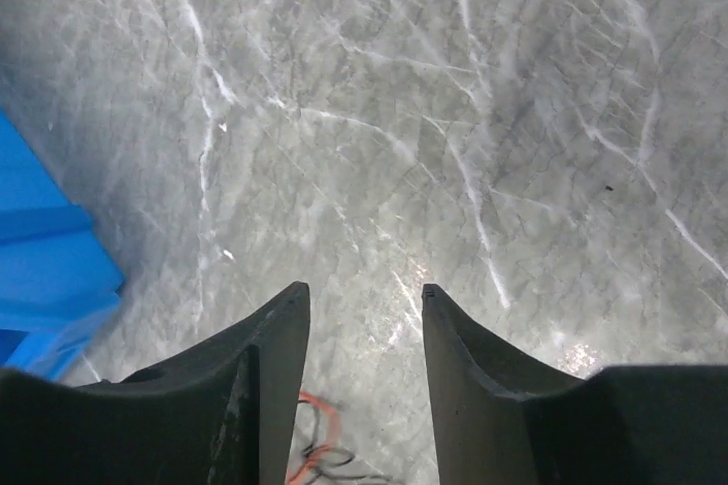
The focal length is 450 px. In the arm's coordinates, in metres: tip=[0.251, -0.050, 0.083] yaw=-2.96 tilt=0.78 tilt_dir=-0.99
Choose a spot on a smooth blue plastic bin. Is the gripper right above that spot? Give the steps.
Smooth blue plastic bin: pixel (27, 273)
Where the gripper would land: (425, 249)
Offset right in the picture ≈ -0.200 m
Offset up in the picture ≈ -0.016 m
Picture right, in the arm's axes = (cos(yaw), sin(yaw)) = (cos(-2.96), sin(-2.96)) = (-0.984, -0.181)
Picture up, in the arm's axes = (-sin(yaw), cos(yaw)) = (0.181, -0.984)
Move = offset right × picture right + offset up × picture up = -0.200 × (-0.984, -0.181) + (-0.016) × (0.181, -0.984) = (0.194, 0.052) m
New position = tip + move = (0.251, -0.050) + (0.194, 0.052) = (0.445, 0.002) m
Distance to move = √(0.194² + 0.052²) = 0.201 m
Lined up (within 0.02 m)? 0.201 ≥ 0.02, so no
